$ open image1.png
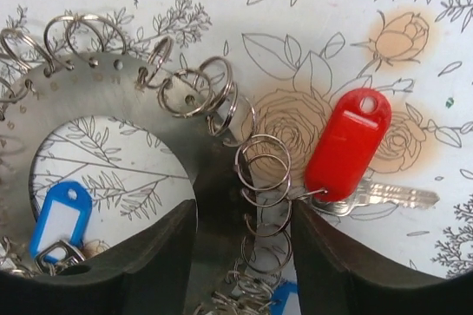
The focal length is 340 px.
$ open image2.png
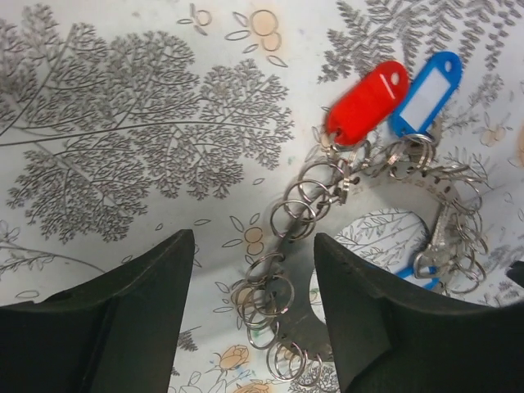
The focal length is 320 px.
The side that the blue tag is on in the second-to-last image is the left.
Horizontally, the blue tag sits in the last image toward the right.
